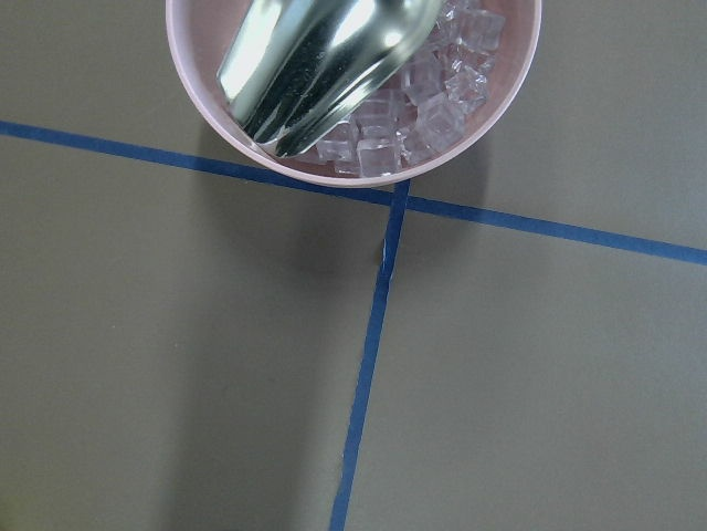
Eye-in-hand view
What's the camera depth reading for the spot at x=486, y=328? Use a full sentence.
The picture puts the spot at x=486, y=328 at a depth of 35.5 cm.

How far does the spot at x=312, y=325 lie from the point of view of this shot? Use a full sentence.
The range from the camera to the spot at x=312, y=325 is 35.7 cm.

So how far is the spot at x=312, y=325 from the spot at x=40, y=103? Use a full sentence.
The vector from the spot at x=312, y=325 to the spot at x=40, y=103 has a length of 25.8 cm.

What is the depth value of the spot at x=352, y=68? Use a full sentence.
Measured from the camera, the spot at x=352, y=68 is 29.6 cm away.

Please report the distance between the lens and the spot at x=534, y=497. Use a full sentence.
The distance between the camera and the spot at x=534, y=497 comes out to 34.5 cm.

